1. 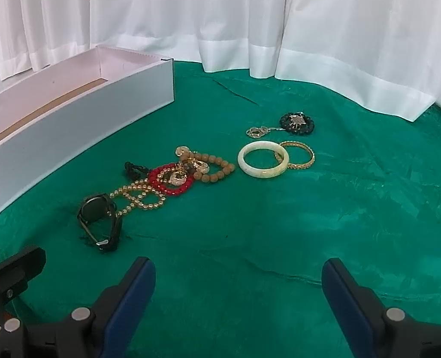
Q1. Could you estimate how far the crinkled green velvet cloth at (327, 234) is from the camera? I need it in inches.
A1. Maybe 10.5 in.

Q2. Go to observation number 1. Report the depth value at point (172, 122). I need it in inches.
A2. I'd say 18.0 in.

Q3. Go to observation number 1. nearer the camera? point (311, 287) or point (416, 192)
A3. Point (311, 287) is the nearer one.

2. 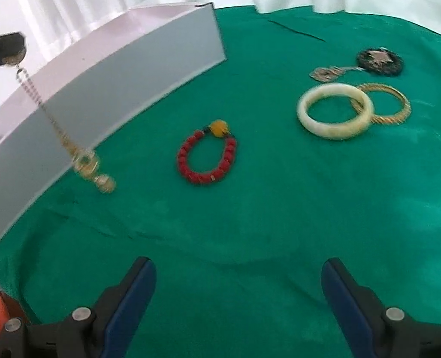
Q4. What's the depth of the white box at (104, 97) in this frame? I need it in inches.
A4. About 12.0 in from the camera.

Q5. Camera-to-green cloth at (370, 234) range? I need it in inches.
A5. The depth is 6.5 in.

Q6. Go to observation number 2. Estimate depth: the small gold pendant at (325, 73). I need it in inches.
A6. Roughly 11.8 in.

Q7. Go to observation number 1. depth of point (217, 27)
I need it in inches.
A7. Looks like 24.5 in.

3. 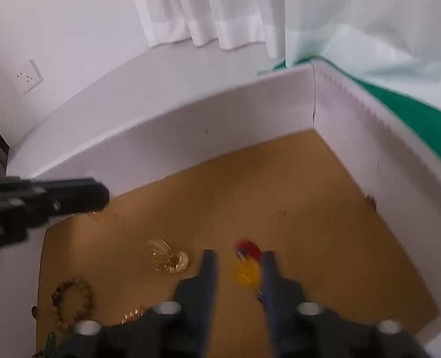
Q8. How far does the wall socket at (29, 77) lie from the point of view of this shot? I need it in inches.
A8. I'd say 24.6 in.

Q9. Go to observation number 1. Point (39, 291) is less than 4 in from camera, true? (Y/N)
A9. N

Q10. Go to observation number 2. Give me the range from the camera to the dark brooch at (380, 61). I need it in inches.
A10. It's about 11.1 in away.

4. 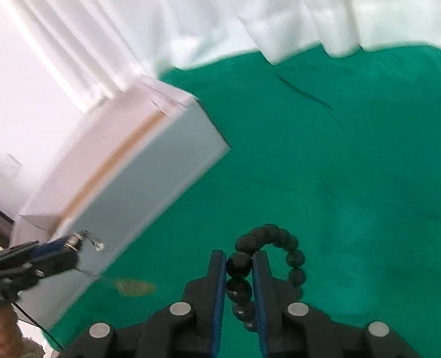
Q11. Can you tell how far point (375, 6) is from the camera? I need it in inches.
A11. About 12.1 in.

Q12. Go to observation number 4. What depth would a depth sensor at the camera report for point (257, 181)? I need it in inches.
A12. It's about 12.9 in away.

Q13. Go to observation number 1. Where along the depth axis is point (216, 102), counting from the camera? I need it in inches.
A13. The depth is 20.7 in.

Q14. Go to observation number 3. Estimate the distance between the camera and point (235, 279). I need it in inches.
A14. Roughly 9.5 in from the viewpoint.

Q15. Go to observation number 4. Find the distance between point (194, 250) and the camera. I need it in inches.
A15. Roughly 12.4 in from the viewpoint.

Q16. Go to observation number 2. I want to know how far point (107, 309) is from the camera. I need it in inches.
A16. It's roughly 2.9 in from the lens.

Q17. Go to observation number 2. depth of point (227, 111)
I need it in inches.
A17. It's roughly 11.7 in from the lens.

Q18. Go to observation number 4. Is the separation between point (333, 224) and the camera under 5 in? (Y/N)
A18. N

